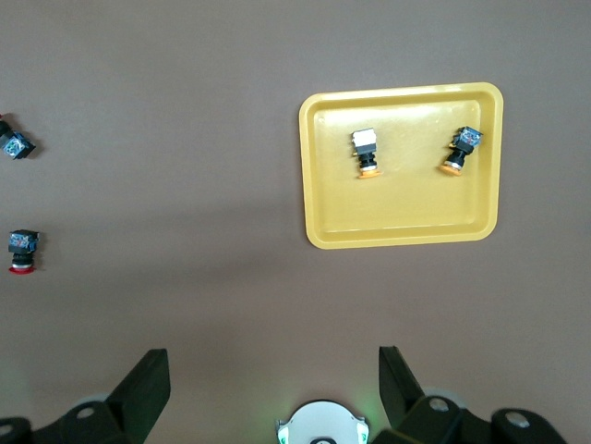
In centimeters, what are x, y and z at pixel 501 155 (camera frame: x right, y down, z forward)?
(35.5, -11.8, 61.7)

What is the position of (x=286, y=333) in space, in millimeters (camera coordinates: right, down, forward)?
(-21, 216, 702)

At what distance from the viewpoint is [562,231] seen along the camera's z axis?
64.4 cm

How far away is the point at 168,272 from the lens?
2.226ft

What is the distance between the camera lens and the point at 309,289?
0.680 metres

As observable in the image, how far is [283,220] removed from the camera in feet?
2.139

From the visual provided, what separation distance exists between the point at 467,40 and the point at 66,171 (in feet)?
2.384

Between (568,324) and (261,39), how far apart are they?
772mm

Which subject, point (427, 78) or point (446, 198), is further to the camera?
point (446, 198)

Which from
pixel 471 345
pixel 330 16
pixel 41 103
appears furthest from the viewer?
pixel 471 345

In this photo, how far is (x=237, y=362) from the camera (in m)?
0.718

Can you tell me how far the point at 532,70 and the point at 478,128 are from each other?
0.121 metres

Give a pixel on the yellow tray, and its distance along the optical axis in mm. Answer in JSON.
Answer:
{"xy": [406, 203], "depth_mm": 641}

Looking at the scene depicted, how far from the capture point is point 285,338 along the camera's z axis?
704 millimetres

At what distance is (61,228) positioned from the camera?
26.13 inches

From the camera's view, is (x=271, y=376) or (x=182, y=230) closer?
(x=182, y=230)

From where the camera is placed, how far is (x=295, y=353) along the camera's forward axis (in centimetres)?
71.1

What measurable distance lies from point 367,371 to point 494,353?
252 millimetres
